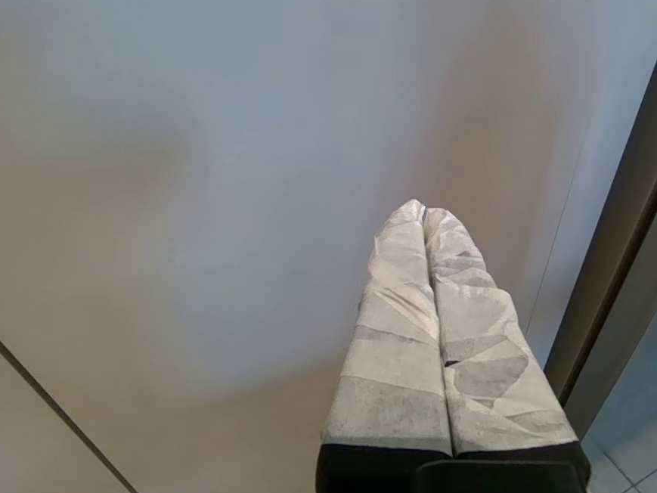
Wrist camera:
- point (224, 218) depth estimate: 311 mm
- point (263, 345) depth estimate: 399 mm
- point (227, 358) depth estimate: 390 mm
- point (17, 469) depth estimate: 368 mm
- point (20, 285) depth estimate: 283 mm
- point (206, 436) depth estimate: 441 mm
